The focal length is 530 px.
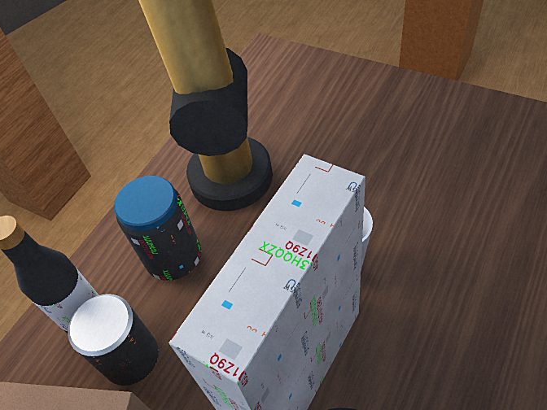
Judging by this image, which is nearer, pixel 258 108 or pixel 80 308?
pixel 80 308

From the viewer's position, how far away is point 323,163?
18.30 inches

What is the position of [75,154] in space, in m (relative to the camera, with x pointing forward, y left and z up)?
(1.928, 0.727, 0.187)

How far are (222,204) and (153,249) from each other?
0.150 meters

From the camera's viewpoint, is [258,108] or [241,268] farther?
[258,108]

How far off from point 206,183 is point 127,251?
0.153 meters

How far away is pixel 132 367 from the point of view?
616 mm

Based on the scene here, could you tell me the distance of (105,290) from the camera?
737 millimetres

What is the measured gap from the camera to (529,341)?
63.1 cm

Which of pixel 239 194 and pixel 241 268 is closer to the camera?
pixel 241 268

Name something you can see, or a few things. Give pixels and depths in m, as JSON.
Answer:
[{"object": "jar", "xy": [158, 227], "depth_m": 0.638}, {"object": "can", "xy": [113, 339], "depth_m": 0.571}, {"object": "box", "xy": [282, 296], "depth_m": 0.393}, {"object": "bottle", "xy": [41, 272], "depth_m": 0.568}]

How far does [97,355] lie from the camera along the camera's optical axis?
567 millimetres

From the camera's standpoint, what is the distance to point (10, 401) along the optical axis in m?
0.557

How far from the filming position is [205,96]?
0.632m

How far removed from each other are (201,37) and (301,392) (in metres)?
0.399

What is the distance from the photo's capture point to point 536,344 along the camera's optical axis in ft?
2.059

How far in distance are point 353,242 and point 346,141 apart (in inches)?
14.79

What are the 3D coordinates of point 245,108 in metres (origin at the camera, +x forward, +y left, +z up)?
(0.671, 0.036, 0.123)
